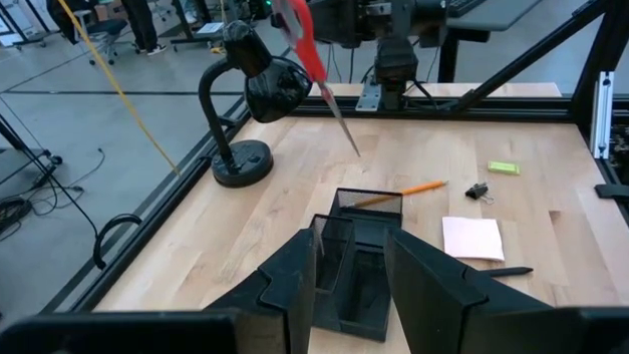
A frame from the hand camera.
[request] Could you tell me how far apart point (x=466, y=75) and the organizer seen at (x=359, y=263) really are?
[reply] 2.58 m
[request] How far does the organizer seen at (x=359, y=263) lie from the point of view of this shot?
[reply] 0.45 m
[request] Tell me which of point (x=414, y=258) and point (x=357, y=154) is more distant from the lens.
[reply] point (x=357, y=154)
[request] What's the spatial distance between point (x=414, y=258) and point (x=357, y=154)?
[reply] 0.58 m
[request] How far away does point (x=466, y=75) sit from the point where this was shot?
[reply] 2.57 m
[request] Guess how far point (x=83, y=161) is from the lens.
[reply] 2.53 m
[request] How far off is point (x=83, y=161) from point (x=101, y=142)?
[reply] 0.25 m
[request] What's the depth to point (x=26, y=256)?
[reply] 1.82 m
